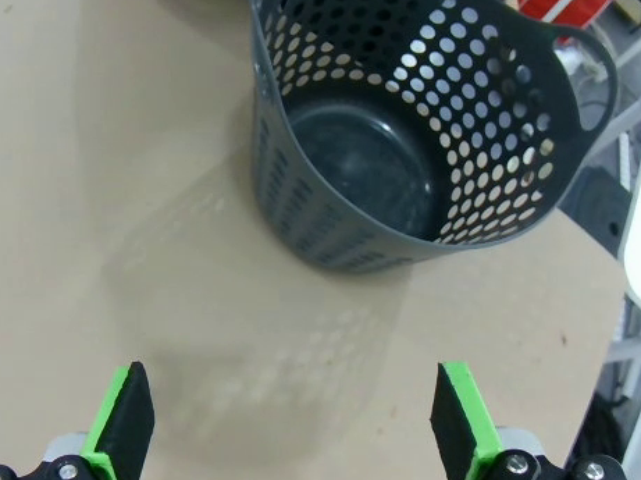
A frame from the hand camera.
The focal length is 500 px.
Prompt: From where this photo was taken, how far away is pixel (x=174, y=372)?
Response: Around 0.410 m

Prompt: What's the camera depth reading for pixel (x=141, y=234)?
Response: Around 0.435 m

Prompt: Pixel (x=91, y=89) and pixel (x=491, y=146): distance?
Response: Around 0.390 m

Prompt: Which one is less deep in the scene, pixel (x=92, y=404) or pixel (x=484, y=340)?
Response: Pixel (x=92, y=404)

